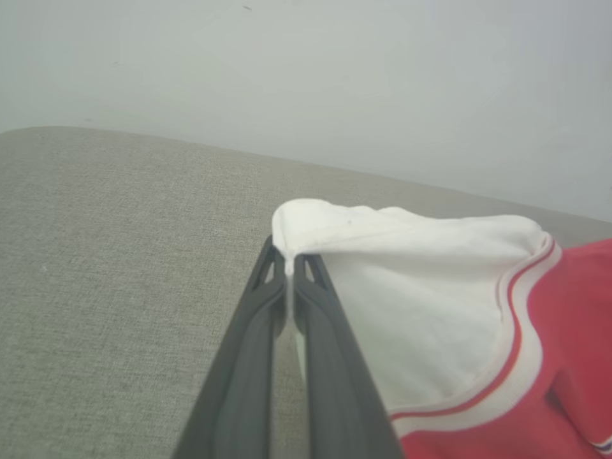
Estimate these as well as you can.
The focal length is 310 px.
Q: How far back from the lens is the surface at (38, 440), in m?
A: It's roughly 0.143 metres from the lens.
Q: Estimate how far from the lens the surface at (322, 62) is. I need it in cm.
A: The depth is 51.3 centimetres.
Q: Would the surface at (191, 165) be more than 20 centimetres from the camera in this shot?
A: yes
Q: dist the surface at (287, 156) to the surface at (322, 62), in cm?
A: Somewhere around 18.1 centimetres.
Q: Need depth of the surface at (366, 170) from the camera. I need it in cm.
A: Looks like 63.6 centimetres.
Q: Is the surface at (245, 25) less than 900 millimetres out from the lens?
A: yes
